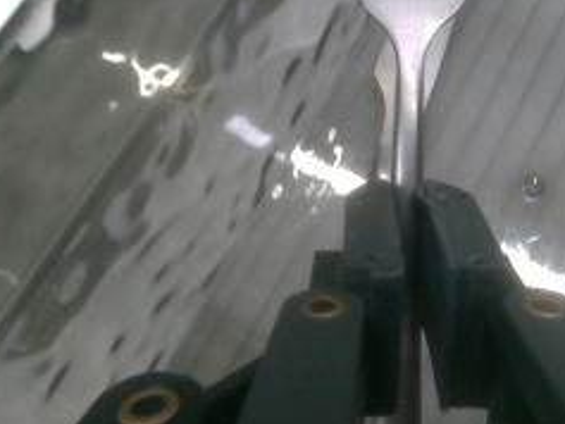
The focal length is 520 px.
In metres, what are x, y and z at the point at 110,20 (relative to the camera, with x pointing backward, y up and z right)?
(-0.134, 0.048, -0.042)

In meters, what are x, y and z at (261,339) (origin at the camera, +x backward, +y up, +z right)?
(-0.163, -0.039, -0.006)

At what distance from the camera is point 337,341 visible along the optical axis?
6.5 cm

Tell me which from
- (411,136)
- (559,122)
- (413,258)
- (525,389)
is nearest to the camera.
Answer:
(525,389)

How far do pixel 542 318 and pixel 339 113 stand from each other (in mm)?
120

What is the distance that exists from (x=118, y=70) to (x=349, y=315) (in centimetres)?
10.5

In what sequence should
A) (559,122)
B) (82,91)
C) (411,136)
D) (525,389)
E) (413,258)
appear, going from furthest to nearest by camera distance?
(559,122), (82,91), (411,136), (413,258), (525,389)

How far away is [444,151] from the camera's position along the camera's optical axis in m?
0.165

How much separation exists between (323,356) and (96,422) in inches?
0.99

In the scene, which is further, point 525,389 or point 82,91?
point 82,91

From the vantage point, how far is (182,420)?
0.058m

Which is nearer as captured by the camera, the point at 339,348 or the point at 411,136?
the point at 339,348

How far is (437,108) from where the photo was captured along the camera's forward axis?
0.168 meters

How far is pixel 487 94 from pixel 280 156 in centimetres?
7.3

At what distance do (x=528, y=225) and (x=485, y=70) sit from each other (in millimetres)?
55

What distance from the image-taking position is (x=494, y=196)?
0.157 meters

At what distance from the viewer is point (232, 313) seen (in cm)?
16.6

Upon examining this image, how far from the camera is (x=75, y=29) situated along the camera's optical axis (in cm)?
12.6

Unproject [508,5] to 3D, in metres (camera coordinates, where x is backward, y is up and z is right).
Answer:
(-0.171, 0.073, 0.080)

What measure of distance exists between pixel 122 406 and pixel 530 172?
0.460ft

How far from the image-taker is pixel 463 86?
168 millimetres

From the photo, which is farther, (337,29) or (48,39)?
(337,29)

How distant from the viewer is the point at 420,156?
11.6cm
